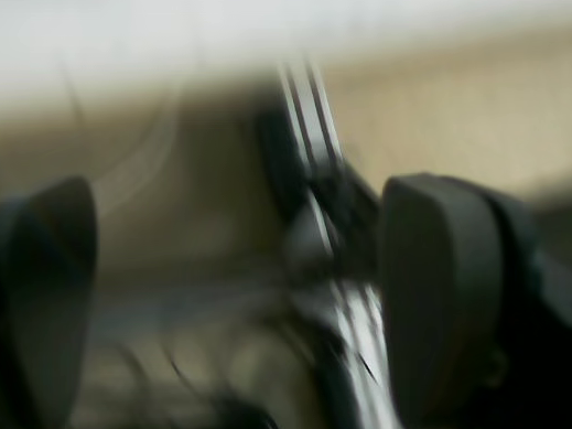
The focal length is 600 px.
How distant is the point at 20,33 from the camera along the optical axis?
0.511 ft

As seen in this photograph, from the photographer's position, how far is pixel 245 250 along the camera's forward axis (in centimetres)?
64.7

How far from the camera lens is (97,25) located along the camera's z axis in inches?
6.25

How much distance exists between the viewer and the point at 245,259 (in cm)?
64.7

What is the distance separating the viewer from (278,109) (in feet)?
2.156

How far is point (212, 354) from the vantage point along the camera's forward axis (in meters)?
0.639

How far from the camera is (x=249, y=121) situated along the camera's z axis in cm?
65.3

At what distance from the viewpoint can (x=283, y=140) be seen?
0.657 m
